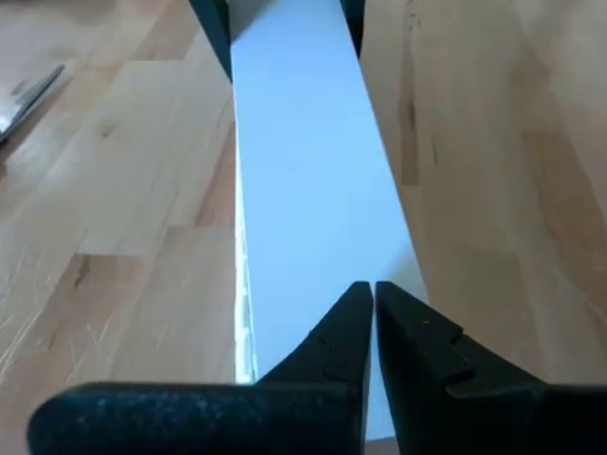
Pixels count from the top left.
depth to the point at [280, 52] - 16.5 centimeters
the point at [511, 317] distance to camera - 16.7 centimeters
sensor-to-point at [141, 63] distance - 32.4 centimeters
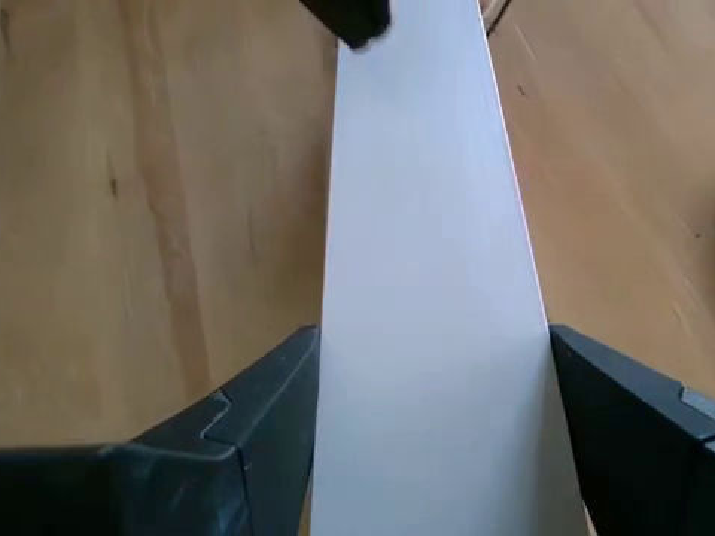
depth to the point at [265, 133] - 22.7 centimeters
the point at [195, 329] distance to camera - 19.7 centimeters
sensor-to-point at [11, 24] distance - 27.8 centimeters
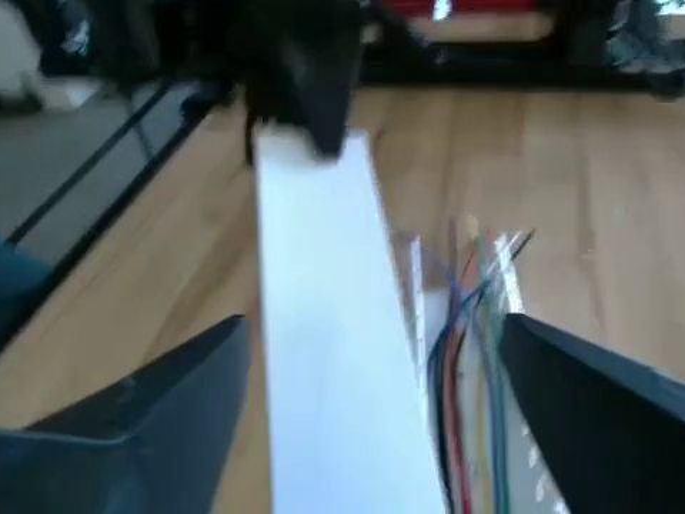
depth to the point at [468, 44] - 48.1 centimeters
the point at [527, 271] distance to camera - 29.4 centimeters
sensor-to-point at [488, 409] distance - 23.7 centimeters
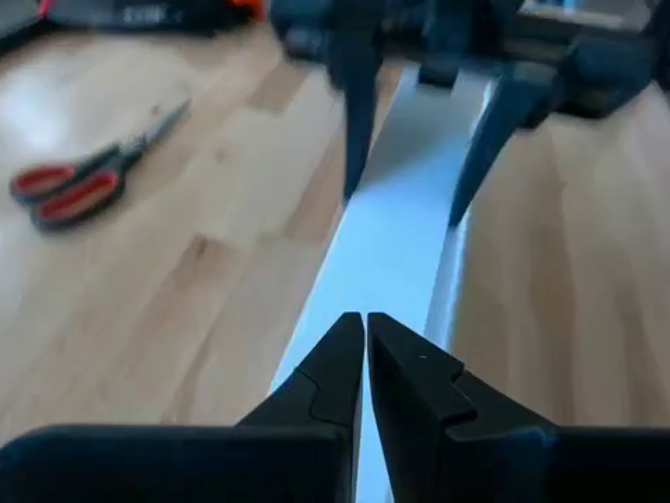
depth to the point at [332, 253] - 20.3 centimeters
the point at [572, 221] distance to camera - 37.0 centimeters
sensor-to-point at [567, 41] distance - 21.1 centimeters
